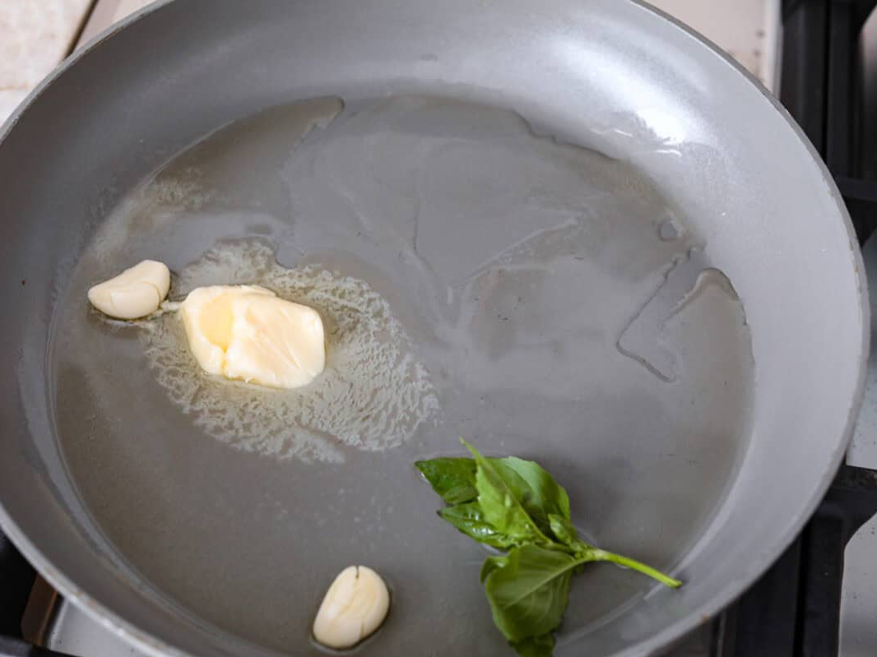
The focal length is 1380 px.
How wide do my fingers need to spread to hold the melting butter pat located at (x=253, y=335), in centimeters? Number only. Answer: 3.0
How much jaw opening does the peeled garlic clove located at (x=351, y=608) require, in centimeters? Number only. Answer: 1.8
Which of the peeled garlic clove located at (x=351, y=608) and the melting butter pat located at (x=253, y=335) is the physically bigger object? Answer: melting butter pat
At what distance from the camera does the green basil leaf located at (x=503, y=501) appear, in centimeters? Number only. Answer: 39.1
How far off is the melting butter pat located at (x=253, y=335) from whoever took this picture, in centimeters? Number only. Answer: 43.7
